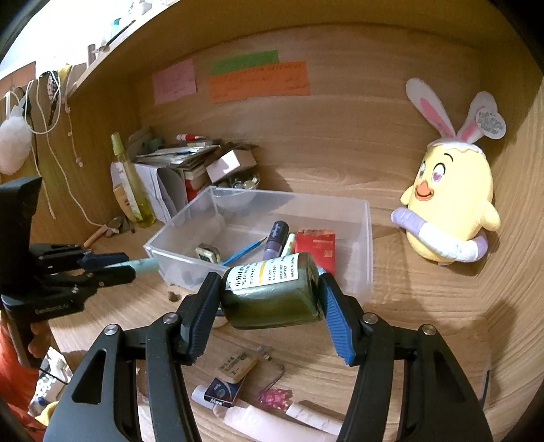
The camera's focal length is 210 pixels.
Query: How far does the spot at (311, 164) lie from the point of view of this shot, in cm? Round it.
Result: about 38 cm
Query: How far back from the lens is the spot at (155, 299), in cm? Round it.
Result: about 26 cm
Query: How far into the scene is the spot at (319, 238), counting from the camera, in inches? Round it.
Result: about 11 in
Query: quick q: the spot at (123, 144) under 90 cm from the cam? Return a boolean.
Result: true
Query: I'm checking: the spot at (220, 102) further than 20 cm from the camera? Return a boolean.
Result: true
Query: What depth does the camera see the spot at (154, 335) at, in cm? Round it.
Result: about 6 cm
